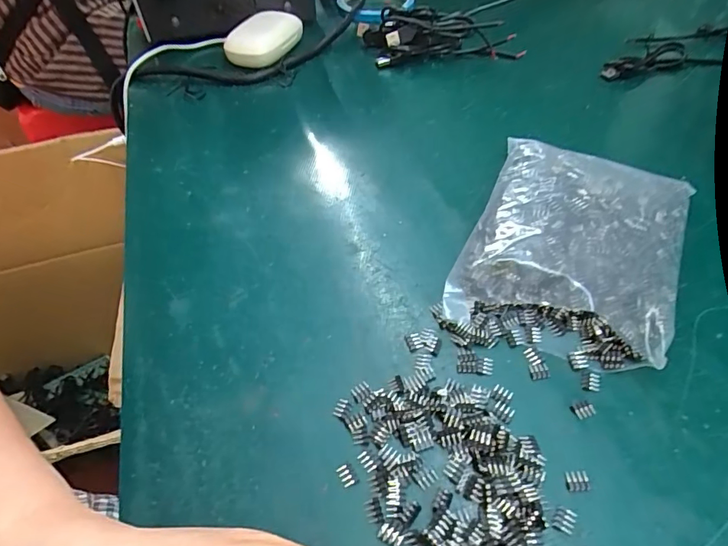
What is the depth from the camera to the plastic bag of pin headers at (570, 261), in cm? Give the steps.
Edges: (445, 279), (674, 332)
Physical size across the line of sight ≈ 14.1 cm
Apparent size = √((674 - 445)² + (332 - 279)²) = 235 px
Focal length ≈ 450 px
Depth = focal length · physical size / apparent size = 450 · 14.1 / 235 = 27.0 cm
